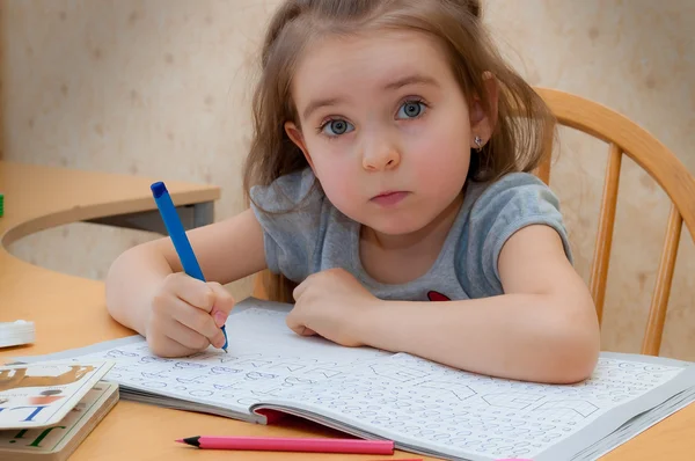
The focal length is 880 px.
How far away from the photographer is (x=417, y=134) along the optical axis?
859 mm

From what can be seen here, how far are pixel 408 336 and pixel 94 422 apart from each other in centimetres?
28

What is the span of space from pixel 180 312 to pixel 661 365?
41cm

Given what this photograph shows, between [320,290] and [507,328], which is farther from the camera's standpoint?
[320,290]

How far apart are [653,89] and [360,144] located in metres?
0.83

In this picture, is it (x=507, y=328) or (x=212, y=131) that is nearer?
(x=507, y=328)

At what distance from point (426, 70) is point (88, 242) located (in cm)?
193

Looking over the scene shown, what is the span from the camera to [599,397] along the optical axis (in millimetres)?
637

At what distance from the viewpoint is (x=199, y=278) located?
78 cm

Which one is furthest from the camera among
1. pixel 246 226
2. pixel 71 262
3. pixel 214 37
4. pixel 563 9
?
pixel 71 262

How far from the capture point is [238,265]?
109 centimetres

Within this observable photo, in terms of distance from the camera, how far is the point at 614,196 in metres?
1.16

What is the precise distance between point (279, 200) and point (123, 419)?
513mm

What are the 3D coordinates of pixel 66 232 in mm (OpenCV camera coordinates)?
(-848, 5, 2650)

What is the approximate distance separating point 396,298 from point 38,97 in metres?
1.93

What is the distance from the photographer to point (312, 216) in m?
1.08

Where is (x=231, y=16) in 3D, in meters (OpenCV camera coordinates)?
(-0.27, -0.50, 2.07)

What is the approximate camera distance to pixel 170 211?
2.31 ft

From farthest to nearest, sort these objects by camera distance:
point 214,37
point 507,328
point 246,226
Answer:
point 214,37 → point 246,226 → point 507,328

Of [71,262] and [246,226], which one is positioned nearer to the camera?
[246,226]

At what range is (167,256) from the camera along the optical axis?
104 cm

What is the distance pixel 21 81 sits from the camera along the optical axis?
264 cm

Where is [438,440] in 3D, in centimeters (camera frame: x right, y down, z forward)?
(6, 13, 53)
